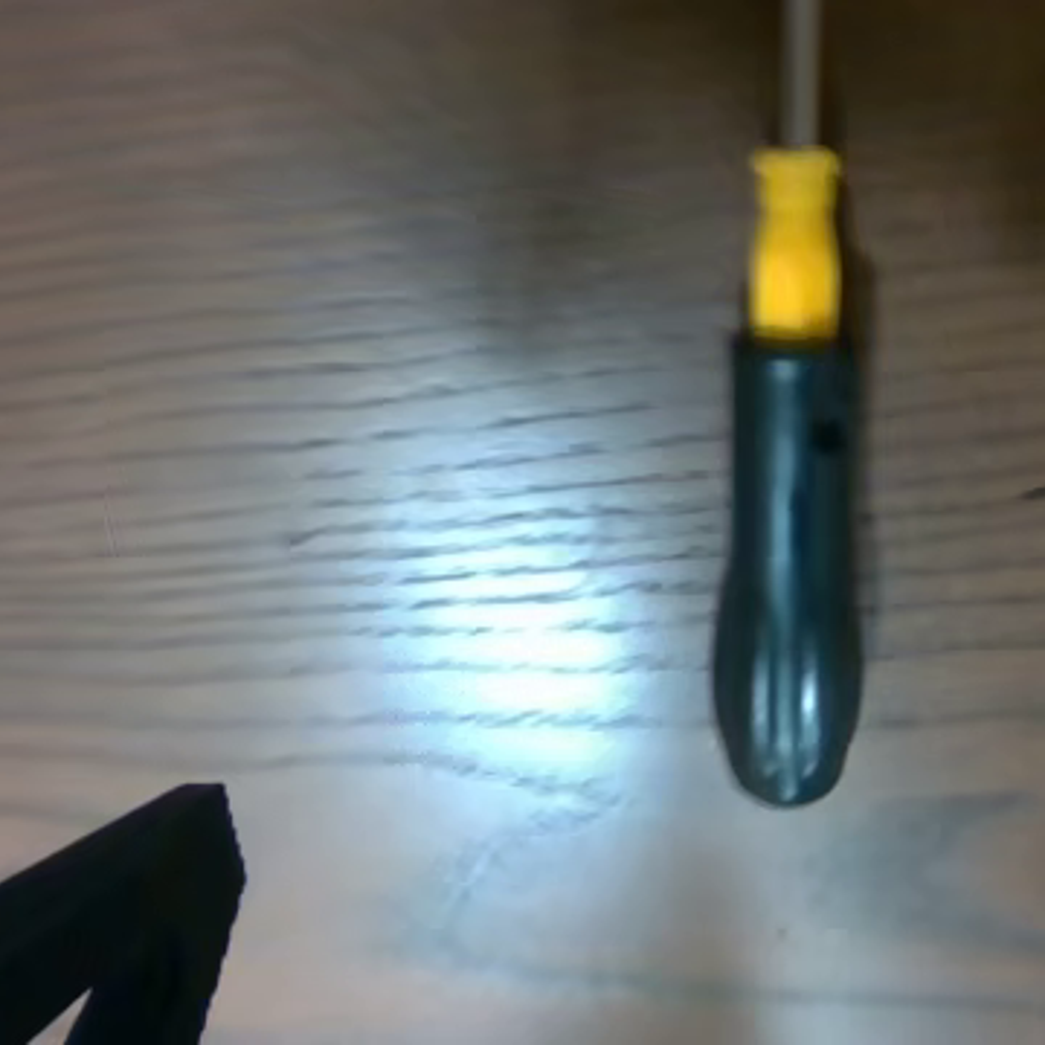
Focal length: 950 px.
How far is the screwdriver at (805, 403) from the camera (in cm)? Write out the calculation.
Real size ≈ 1.8 cm
Endpoints: (732, 403), (854, 403)
Size in the image = 854 - 732 = 122 px
Distance from the camera = focal length · real size / size in the image = 950 · 1.8 / 122 = 14.0 cm
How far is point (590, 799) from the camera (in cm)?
17.7
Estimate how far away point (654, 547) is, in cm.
15.3
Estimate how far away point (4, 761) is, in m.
0.18
